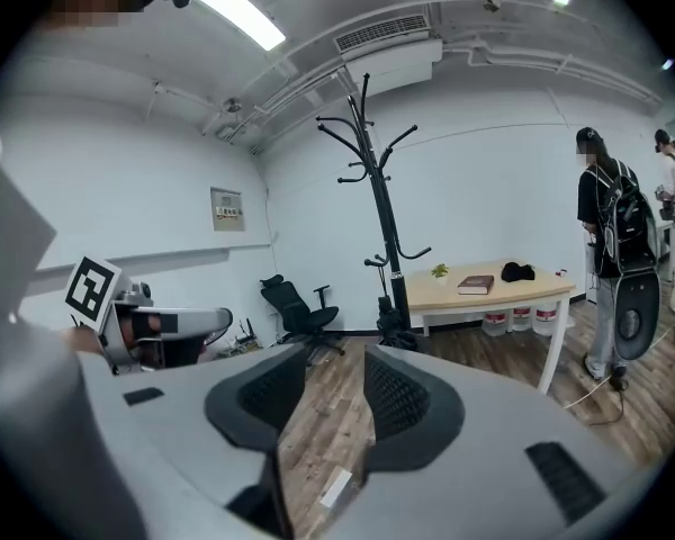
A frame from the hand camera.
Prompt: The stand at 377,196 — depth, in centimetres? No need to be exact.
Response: 56 centimetres

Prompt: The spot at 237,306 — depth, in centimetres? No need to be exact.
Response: 185 centimetres

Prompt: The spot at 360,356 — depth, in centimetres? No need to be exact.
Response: 165 centimetres

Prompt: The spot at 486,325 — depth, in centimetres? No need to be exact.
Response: 133 centimetres

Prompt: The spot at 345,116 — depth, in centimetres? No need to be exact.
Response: 168 centimetres

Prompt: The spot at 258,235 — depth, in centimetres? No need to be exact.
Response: 222 centimetres

